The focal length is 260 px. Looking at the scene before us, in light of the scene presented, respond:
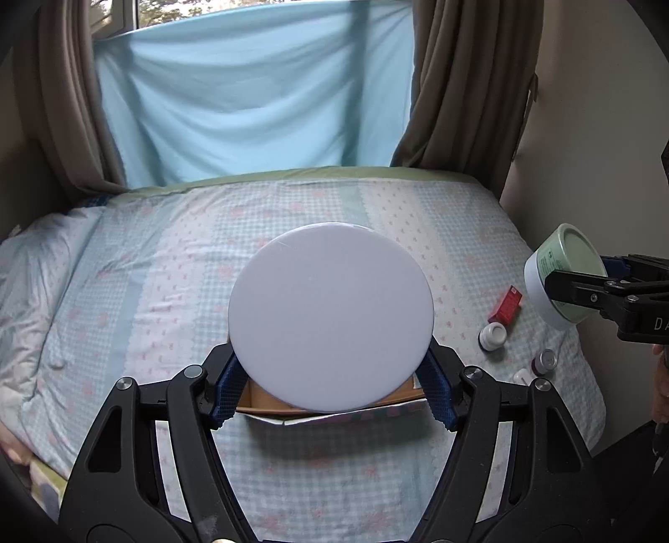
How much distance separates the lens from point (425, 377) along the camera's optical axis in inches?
3.61

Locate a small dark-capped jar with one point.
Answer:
(546, 361)

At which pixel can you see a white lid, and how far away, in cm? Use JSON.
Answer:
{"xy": [330, 320], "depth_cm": 8.1}

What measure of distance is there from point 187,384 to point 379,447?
1.312 ft

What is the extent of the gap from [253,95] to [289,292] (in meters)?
0.966

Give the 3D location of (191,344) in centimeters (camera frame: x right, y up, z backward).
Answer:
(-28.7, -17.8, -43.5)

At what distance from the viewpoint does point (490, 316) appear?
0.492 metres

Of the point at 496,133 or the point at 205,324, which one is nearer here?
the point at 205,324

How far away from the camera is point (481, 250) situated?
62.0 centimetres

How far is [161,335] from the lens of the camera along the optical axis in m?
0.437

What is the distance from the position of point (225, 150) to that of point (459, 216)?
0.905m

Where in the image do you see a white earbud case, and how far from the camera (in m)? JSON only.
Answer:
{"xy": [521, 376], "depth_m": 0.380}

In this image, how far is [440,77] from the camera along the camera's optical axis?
606 millimetres

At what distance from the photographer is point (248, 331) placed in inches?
3.15

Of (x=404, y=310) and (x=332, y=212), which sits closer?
(x=404, y=310)

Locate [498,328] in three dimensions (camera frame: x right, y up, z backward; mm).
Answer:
(334, -147, -434)

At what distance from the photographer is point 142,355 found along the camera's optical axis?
399 mm

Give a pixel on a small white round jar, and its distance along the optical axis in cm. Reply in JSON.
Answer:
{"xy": [494, 336], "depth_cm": 42.2}

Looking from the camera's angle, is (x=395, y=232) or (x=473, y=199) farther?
(x=473, y=199)

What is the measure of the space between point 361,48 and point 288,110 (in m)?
0.368

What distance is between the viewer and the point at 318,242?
0.310ft
